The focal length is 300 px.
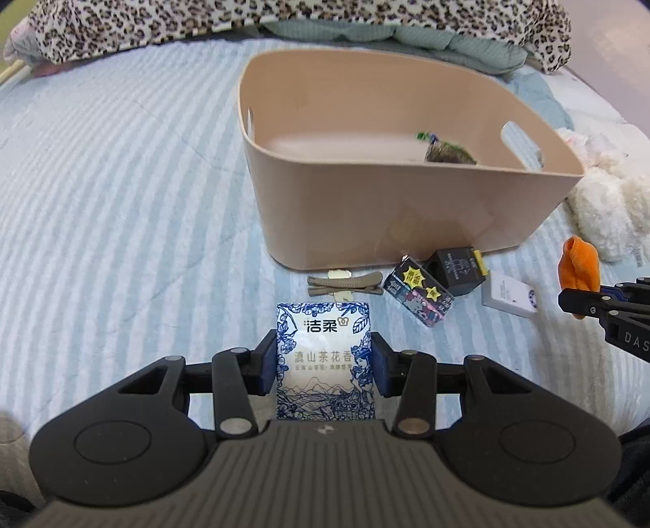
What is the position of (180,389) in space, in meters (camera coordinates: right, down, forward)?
(-0.042, 0.036, 0.075)

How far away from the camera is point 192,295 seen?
0.680 feet

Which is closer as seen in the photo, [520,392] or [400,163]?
[520,392]

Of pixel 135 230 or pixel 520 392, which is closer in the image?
pixel 520 392

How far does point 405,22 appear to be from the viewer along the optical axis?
47.0 cm

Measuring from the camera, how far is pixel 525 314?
23.1 cm

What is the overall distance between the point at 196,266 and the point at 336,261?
0.107m

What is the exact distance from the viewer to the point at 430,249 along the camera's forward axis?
22.4 cm

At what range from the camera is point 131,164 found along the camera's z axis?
0.264 meters

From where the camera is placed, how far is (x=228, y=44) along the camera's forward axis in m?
0.452

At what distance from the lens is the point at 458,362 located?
207 millimetres

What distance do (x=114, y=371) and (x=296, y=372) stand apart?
142 millimetres

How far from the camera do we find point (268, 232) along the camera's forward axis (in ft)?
0.655

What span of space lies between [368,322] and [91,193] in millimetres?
297

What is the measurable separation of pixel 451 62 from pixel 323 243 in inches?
27.91

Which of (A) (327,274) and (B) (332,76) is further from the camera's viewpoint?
(B) (332,76)

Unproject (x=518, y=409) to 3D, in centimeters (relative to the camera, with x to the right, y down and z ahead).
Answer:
(4.7, 3.6, 5.7)
